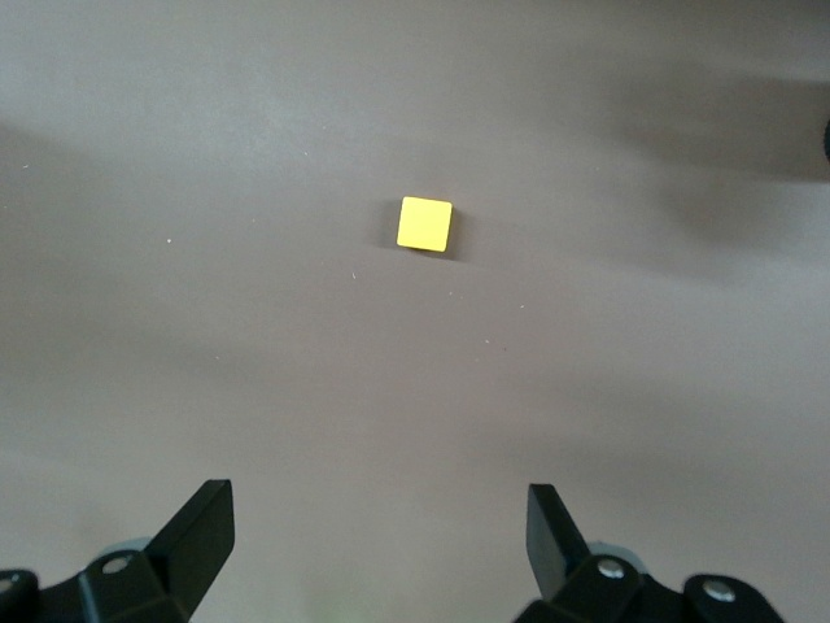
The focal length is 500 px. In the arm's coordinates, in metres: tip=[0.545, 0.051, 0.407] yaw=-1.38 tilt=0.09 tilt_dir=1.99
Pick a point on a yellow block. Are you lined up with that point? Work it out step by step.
Yellow block: at (424, 217)
Spot straight below the gripper: (438, 316)
Offset right in the image ≈ -0.012 m
Offset up in the image ≈ 0.108 m
Image right, in the arm's axes = (cos(yaw), sin(yaw)) = (cos(-1.38), sin(-1.38)) = (0.190, -0.982)
Image up, in the arm's axes = (-sin(yaw), cos(yaw)) = (0.982, 0.190)
Move = offset right × image right + offset up × image up = -0.012 × (0.190, -0.982) + 0.108 × (0.982, 0.190) = (0.104, 0.032) m
Target = tip + move = (0.545, 0.051) + (0.104, 0.032) = (0.649, 0.083) m
Length of the move = √(0.104² + 0.032²) = 0.109 m
Lined up (within 0.02 m)? 0.109 ≥ 0.02, so no
